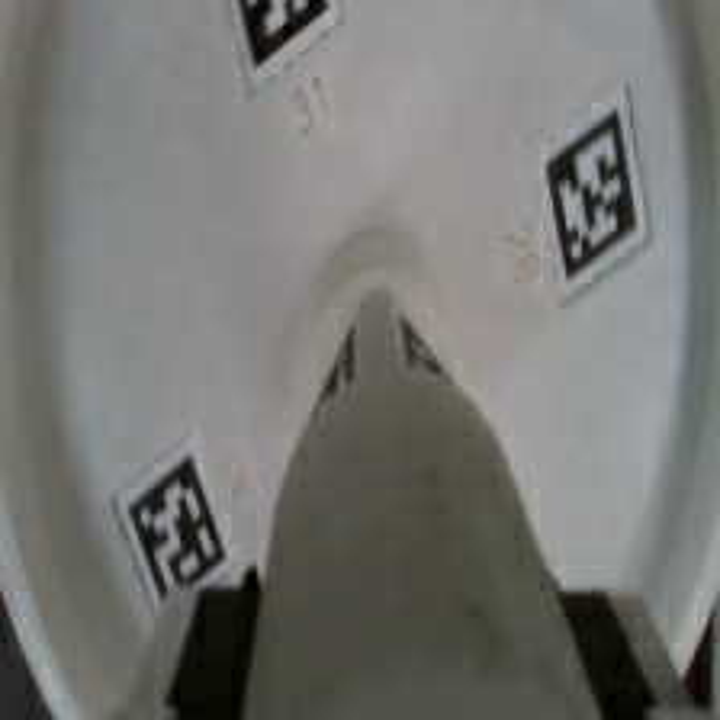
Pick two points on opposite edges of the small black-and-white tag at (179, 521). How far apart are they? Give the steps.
Real span ≈ 2.3 cm
Edge pixels: (131, 539), (209, 511)
Span in pixels = √((209 − 131)² + (539 − 511)²) = 83 px
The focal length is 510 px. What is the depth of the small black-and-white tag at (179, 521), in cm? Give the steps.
Distance from the camera = focal length × real span / span in pixels = 510 × 2.3 / 83 = 14.1 cm
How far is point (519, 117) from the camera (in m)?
0.13
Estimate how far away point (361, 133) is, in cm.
13.0
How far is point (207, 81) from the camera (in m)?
0.13
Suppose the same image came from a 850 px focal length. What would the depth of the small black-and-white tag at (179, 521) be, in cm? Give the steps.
Distance from the camera = focal length × real span / span in pixels = 850 × 2.3 / 83 = 23.6 cm
